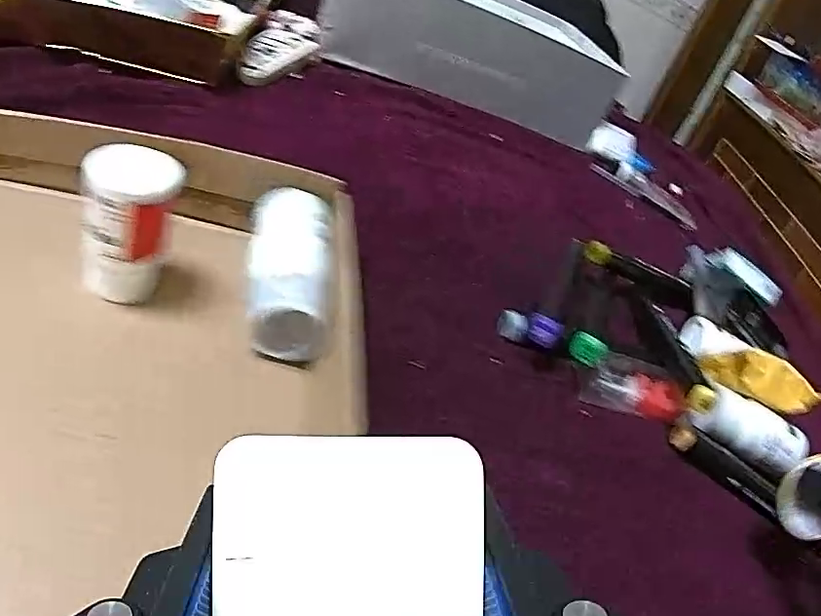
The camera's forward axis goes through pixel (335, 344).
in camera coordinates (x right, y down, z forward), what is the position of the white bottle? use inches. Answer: (-0.8, -1.1, 8.9)
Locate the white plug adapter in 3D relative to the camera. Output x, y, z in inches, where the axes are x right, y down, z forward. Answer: (0.0, 1.5, 3.5)
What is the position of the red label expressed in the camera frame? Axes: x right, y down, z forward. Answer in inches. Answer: (-3.0, -1.6, 8.2)
